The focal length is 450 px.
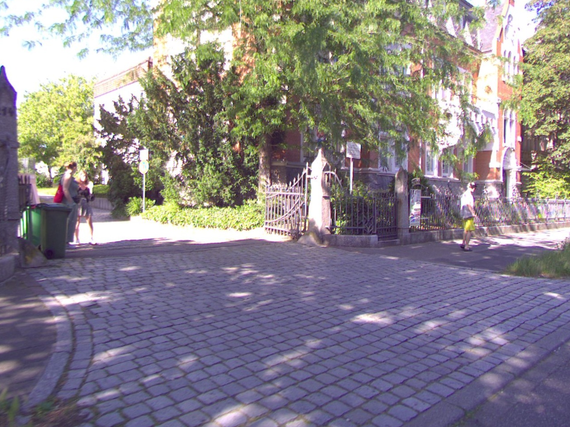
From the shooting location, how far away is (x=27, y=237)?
25.6ft

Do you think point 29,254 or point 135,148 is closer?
point 29,254

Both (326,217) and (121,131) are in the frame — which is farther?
(121,131)

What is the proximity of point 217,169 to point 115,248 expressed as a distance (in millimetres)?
7879

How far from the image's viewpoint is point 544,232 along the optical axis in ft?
60.7

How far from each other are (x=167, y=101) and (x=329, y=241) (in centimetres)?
802

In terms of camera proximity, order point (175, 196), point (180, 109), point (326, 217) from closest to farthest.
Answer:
point (326, 217)
point (180, 109)
point (175, 196)

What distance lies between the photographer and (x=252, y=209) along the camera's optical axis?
1446cm

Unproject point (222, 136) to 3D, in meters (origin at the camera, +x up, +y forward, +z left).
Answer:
(2.57, 15.22, 2.20)

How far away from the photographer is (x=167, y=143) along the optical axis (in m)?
15.0

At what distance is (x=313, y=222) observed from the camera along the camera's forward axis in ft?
38.7

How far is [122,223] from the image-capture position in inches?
638

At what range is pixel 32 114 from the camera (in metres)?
46.2

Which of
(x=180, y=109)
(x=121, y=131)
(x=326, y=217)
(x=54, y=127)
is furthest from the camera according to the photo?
(x=54, y=127)

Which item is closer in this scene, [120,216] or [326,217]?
[326,217]

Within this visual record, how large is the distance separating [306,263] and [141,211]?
12079 mm

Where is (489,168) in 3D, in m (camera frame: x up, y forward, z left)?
(2.89, 30.58, -13.25)

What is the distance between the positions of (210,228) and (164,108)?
15.7 feet

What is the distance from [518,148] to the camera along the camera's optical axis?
1277 inches

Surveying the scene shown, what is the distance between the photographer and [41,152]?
175ft

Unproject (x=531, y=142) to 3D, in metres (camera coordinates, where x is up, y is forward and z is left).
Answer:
(5.59, 37.89, -19.70)

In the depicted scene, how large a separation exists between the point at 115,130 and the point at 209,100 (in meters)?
7.13

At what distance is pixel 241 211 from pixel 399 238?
502 cm
